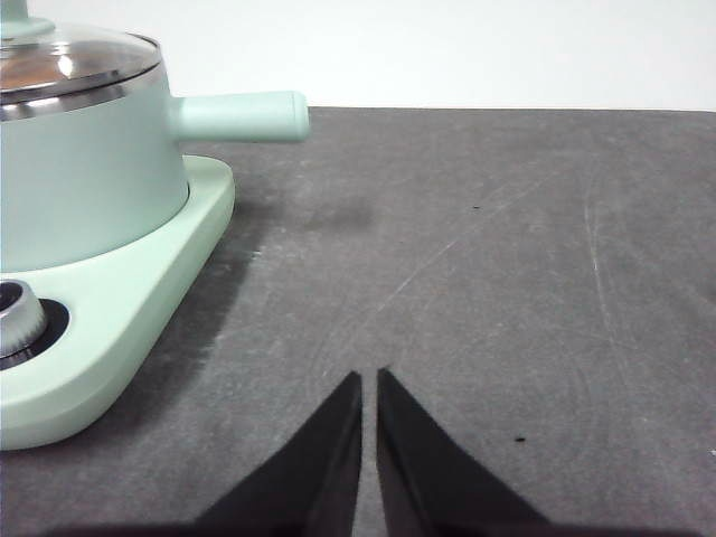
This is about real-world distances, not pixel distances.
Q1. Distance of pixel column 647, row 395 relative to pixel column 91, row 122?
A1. Around 32.0 centimeters

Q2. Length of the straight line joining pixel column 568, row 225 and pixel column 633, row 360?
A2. Around 15.8 centimeters

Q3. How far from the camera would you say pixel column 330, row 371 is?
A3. Around 28.5 centimeters

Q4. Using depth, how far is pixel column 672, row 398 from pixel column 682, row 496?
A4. Around 6.0 centimeters

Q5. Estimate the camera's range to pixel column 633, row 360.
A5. Around 29.3 centimeters

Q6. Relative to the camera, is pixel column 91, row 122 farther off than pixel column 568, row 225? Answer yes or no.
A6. No

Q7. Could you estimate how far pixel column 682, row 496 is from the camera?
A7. Around 22.4 centimeters

